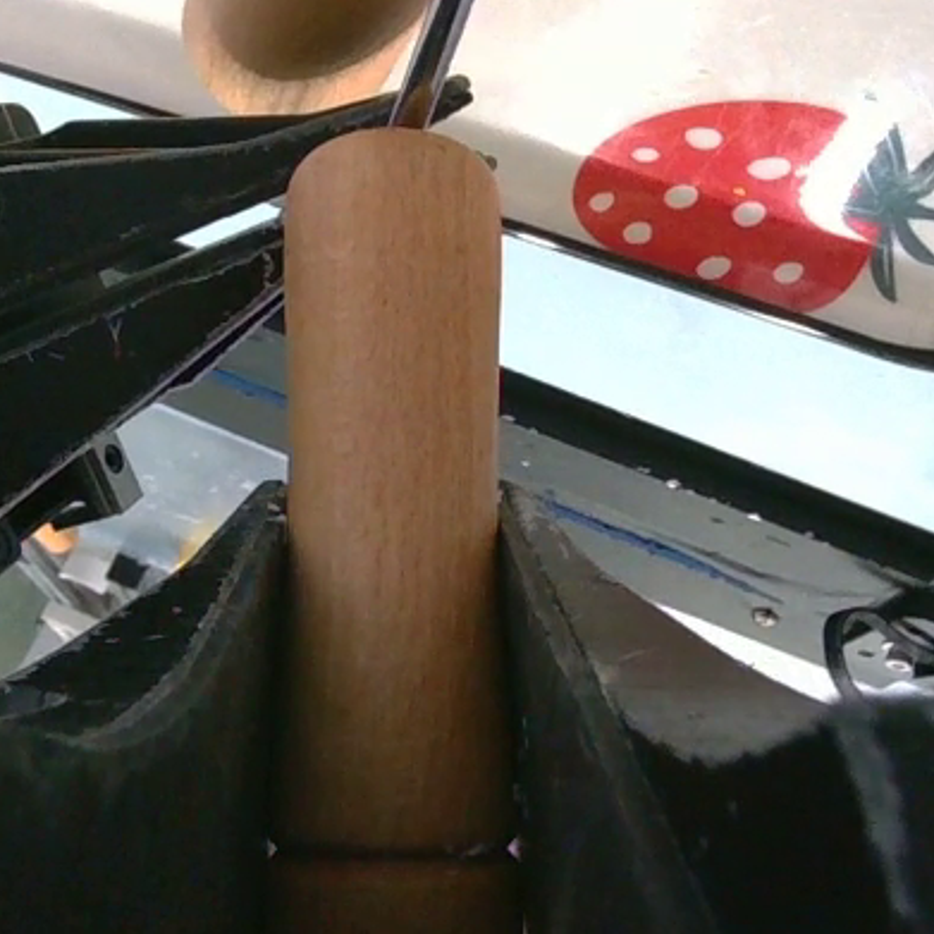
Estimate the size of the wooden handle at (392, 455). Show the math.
Actual size ≈ 8.2 cm
Opposite edges: (392, 130), (392, 851)
Size in pixels = 851 - 130 = 721 px
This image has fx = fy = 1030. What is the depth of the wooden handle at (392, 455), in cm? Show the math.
Depth = focal length × actual size / size in pixels = 1030 × 8.2 / 721 = 11.7 cm
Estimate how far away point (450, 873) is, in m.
0.107
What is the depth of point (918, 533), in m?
0.368
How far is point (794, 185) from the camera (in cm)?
23.6
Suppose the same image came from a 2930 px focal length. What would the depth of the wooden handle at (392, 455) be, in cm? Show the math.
Depth = focal length × actual size / size in pixels = 2930 × 8.2 / 721 = 33.3 cm
